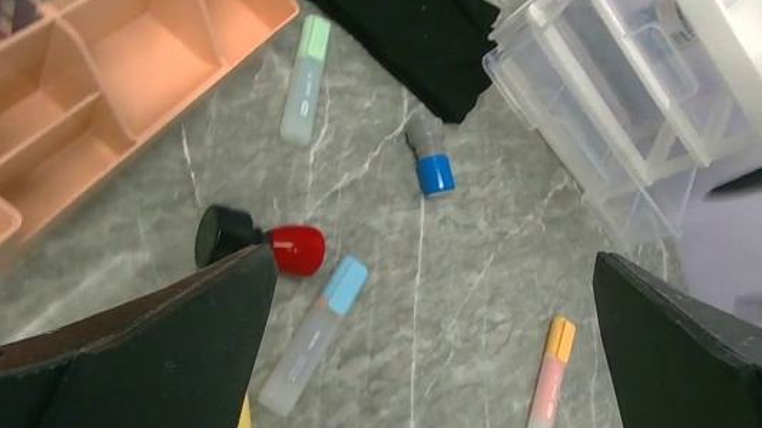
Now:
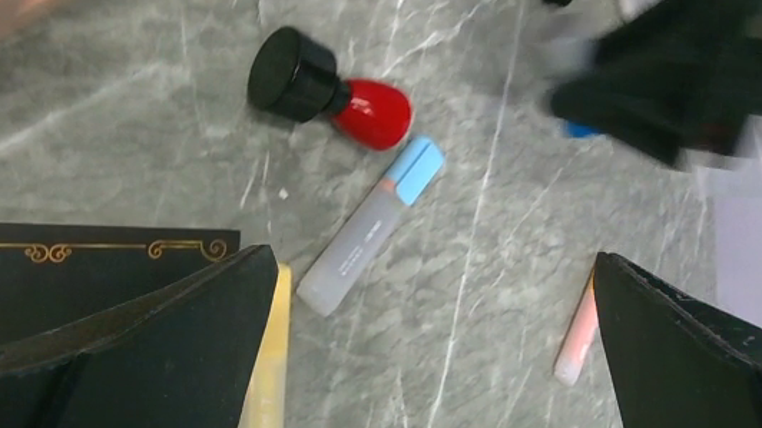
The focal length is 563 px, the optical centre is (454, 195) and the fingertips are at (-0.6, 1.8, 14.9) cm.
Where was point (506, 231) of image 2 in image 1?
[448, 317]
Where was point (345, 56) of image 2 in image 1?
[272, 211]
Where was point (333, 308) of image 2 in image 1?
[289, 409]
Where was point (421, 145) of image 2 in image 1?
[346, 263]
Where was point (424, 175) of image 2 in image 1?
[353, 287]
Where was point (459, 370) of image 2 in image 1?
out of view
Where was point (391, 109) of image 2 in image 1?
[308, 243]
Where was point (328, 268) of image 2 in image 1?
[281, 377]
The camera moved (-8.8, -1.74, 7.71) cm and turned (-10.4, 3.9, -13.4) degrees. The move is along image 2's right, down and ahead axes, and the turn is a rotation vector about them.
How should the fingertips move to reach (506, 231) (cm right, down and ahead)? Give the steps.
Same point in image 1: (448, 317)
Lens distortion: small
Without the rotation = (448, 317) rotated by (10.4, -3.9, 13.4) degrees = (394, 205)
Parallax in x = 394 − 506 = -112 px
Pixels from centre = 394 − 454 = -60 px
Depth = (focal length × move right − pixels from centre × move ahead) / parallax = (563 × (-8.8) − (-60) × 7.71) / (-112) = (-4954.4 − (-462.6)) / (-112) = -4491.8 / (-112) = 40.1 cm
Right of the camera = (x − centre x) × depth / focal length = (506 − 454) × 40.1 / 563 = 3.7 cm
Down from the camera = (y − centre y) × depth / focal length = (231 − 195) × 40.1 / 563 = 2.6 cm
From the fingertips = (right, down, depth) − fingertips = (3.7, 2.6, 40.1) − (-0.6, 1.8, 14.9) = (4.3, 0.8, 25.2) cm
Would the fingertips close on that exact spot? no
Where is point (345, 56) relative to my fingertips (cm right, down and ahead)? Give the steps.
Same point in image 1: (272, 211)
Lens distortion: small
Without the rotation = (272, 211) rotated by (10.4, -3.9, 13.4) degrees = (239, 59)
Parallax in x = 239 − 345 = -106 px
Pixels from centre = 239 − 454 = -215 px
Depth = (focal length × move right − pixels from centre × move ahead) / parallax = (563 × (-8.8) − (-215) × 7.71) / (-106) = (-4954.4 − (-1657.65)) / (-106) = -3296.75 / (-106) = 31.1 cm
Right of the camera = (x − centre x) × depth / focal length = (345 − 454) × 31.1 / 563 = -6.0 cm
Down from the camera = (y − centre y) × depth / focal length = (56 − 195) × 31.1 / 563 = -7.7 cm
From the fingertips = (right, down, depth) − fingertips = (-6.0, -7.7, 31.1) − (-0.6, 1.8, 14.9) = (-5.4, -9.5, 16.2) cm
Would the fingertips close on that exact spot? no
